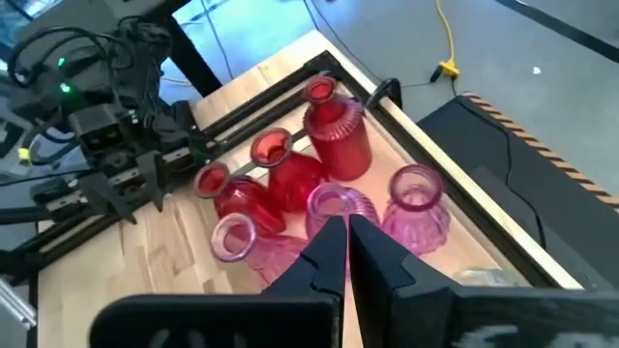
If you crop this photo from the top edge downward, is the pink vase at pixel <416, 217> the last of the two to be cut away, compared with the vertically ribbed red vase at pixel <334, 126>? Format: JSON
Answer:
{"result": "yes"}
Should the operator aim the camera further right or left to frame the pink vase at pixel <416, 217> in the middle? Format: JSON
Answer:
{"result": "right"}
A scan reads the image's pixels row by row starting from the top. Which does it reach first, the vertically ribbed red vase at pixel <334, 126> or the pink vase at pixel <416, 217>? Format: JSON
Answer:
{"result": "the vertically ribbed red vase"}
